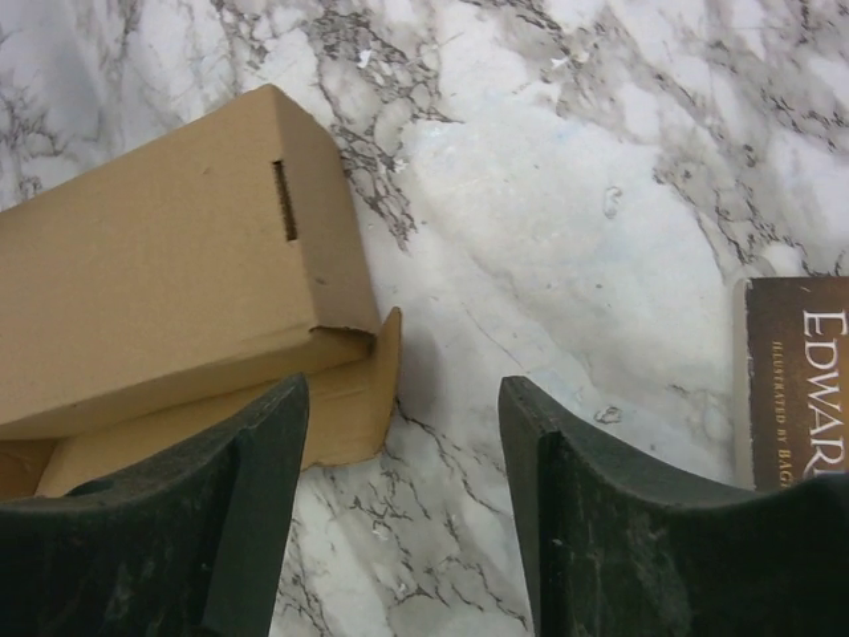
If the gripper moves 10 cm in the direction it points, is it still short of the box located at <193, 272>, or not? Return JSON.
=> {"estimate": false}
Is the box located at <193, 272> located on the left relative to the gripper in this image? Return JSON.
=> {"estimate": true}
